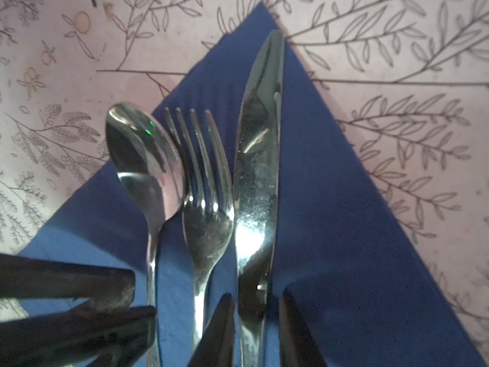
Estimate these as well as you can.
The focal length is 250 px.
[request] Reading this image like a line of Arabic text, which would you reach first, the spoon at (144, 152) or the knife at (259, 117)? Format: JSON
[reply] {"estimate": "the knife"}
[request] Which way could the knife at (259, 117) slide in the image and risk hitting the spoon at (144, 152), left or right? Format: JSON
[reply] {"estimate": "left"}
